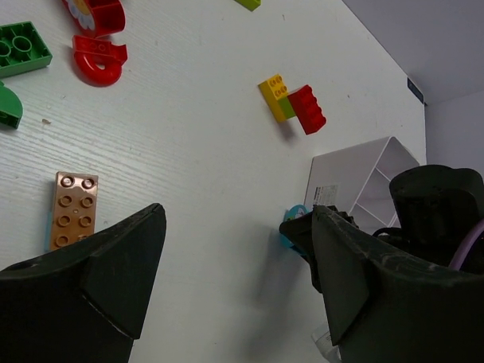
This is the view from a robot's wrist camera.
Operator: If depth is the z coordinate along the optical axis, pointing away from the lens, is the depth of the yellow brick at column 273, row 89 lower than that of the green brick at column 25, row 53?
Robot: no
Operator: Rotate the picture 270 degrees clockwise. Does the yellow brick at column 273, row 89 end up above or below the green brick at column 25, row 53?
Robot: above
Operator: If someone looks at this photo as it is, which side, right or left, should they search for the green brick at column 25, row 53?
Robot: left
